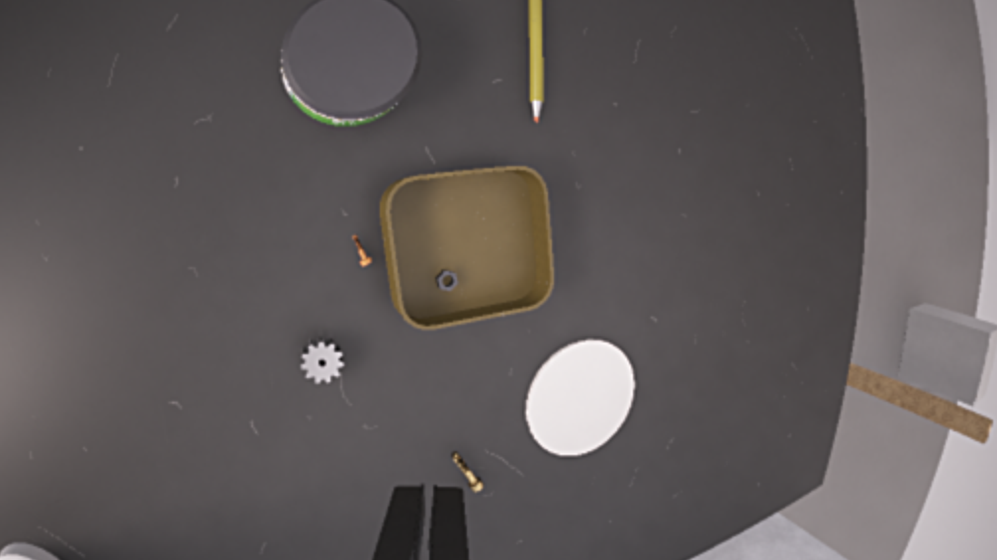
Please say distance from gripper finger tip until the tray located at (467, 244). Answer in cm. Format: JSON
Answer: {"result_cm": 24.1}
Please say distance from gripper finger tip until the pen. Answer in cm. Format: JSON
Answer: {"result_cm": 31.8}
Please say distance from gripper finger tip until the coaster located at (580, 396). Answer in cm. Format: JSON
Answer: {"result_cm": 29.8}
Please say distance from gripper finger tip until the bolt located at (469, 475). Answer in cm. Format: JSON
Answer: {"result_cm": 26.8}
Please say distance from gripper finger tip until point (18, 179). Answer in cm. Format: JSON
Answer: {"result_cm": 34.1}
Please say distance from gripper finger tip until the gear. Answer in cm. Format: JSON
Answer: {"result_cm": 21.5}
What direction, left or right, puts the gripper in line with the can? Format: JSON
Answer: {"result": "left"}
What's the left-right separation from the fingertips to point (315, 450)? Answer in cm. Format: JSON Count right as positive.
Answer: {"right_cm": -10.4}
